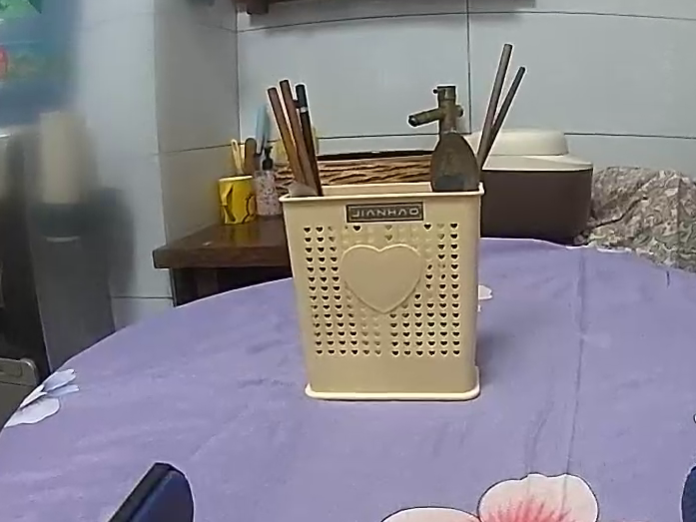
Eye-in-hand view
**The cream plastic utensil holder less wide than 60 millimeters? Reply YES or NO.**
NO

